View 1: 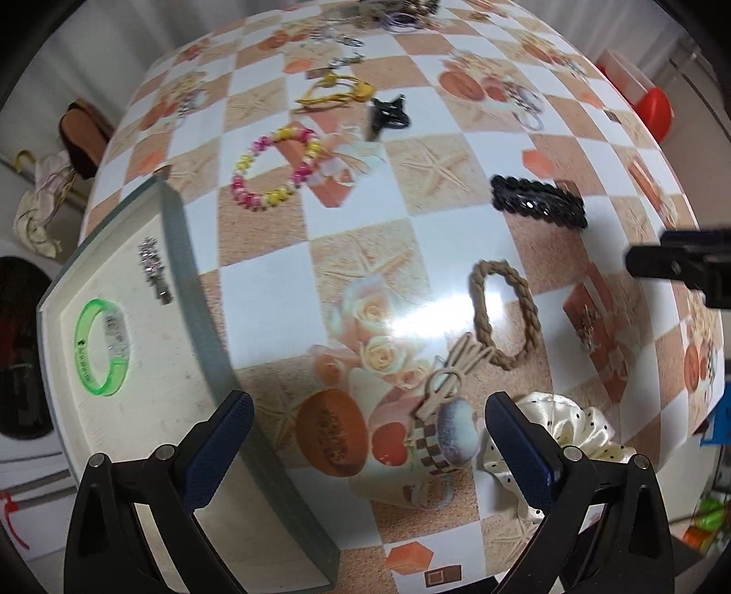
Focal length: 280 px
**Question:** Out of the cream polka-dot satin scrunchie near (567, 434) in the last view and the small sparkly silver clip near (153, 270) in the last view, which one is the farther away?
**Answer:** small sparkly silver clip

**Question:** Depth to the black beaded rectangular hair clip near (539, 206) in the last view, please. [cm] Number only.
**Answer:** 15.9

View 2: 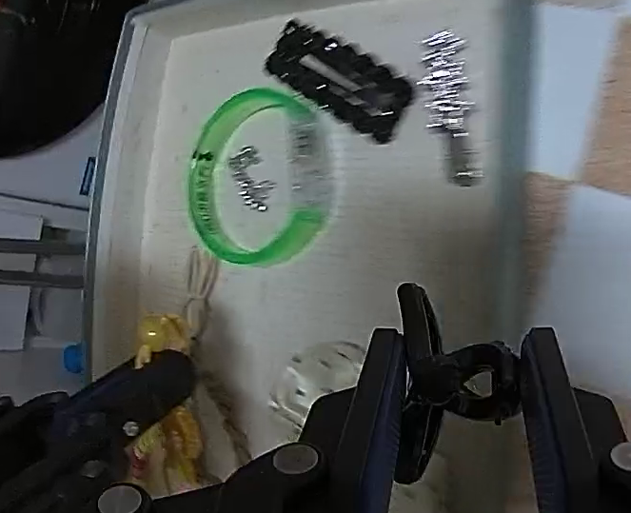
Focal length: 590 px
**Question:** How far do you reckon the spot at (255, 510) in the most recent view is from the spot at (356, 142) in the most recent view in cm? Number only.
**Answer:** 18.1

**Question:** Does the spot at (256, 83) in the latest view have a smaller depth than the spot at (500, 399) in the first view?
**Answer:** No.

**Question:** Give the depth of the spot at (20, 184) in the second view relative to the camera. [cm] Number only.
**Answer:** 84.5

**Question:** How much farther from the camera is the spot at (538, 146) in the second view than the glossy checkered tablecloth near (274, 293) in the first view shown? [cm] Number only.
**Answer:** 3.5

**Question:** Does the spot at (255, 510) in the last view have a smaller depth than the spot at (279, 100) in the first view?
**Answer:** Yes.

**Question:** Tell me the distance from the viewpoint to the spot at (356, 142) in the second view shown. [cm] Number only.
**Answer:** 23.3

